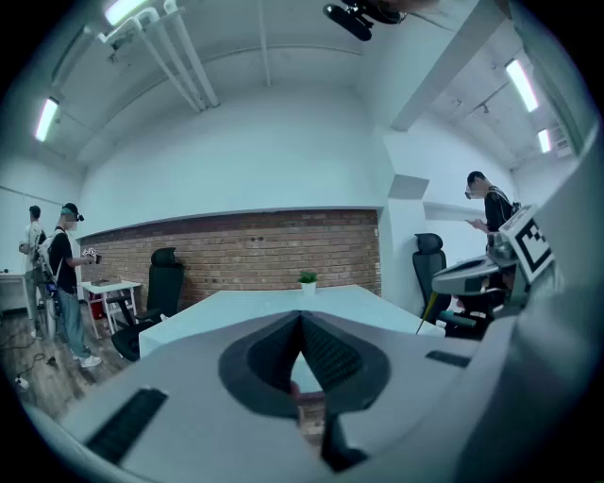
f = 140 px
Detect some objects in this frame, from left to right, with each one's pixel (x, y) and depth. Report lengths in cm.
small white table: [224, 308], 72.4 cm
potted green plant: [308, 280], 97.6 cm

